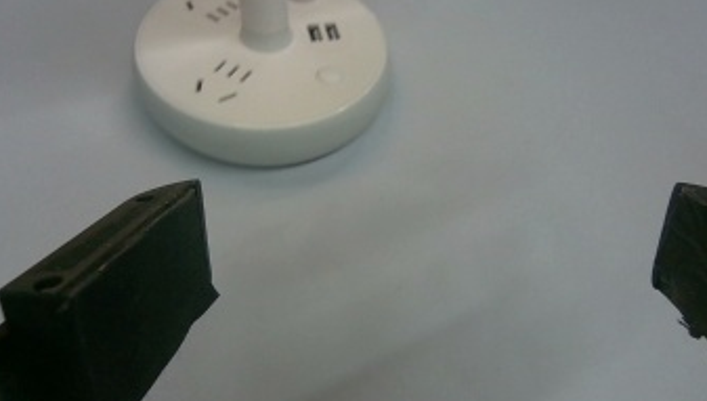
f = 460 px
the point at column 666, row 99 z distance from camera = 26.3 centimeters
the point at column 47, row 19 depth estimate = 25.3 centimeters
the point at column 666, row 99 distance from the point at column 236, row 355 = 27.8 centimeters
the point at column 141, row 160 z-depth = 20.7 centimeters
viewer distance to the point at column 399, row 269 = 18.9 centimeters
estimated depth of the point at column 431, row 299 = 18.3 centimeters
the point at column 236, row 355/the point at column 217, row 177 farther from lens = the point at column 217, row 177
